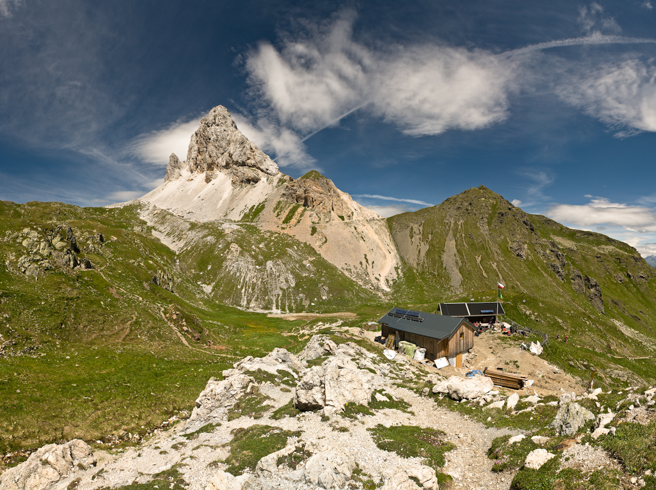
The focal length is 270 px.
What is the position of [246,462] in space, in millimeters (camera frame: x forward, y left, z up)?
(16859, 5062, -13524)

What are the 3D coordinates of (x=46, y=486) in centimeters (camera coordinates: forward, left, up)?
(1575, 1639, -1407)

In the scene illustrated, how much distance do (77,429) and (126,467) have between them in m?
7.06

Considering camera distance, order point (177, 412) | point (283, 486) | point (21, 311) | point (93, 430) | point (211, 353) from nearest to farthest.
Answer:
point (283, 486) < point (93, 430) < point (177, 412) < point (21, 311) < point (211, 353)

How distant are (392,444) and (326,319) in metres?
58.7

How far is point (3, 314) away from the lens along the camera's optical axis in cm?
3109

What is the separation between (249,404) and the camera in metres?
25.6

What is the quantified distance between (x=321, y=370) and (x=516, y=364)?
3366cm

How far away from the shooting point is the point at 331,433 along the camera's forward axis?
20.0 m

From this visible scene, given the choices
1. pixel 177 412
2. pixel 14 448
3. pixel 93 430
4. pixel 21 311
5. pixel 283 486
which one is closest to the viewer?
pixel 283 486

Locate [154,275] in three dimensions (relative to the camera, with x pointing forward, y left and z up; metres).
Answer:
(70.12, 44.96, -7.90)

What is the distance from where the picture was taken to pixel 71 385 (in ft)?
82.8

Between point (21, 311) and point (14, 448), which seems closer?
point (14, 448)

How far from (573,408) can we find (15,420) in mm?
37777

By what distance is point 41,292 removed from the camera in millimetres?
37062

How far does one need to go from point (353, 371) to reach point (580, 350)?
196ft

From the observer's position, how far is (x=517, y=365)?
135ft

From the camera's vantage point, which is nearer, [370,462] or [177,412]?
[370,462]

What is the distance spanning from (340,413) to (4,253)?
52166mm

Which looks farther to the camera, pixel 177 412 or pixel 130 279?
pixel 130 279

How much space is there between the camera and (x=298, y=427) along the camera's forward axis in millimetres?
21125

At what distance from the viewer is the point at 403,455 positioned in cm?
1727

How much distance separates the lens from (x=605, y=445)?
12.7 metres
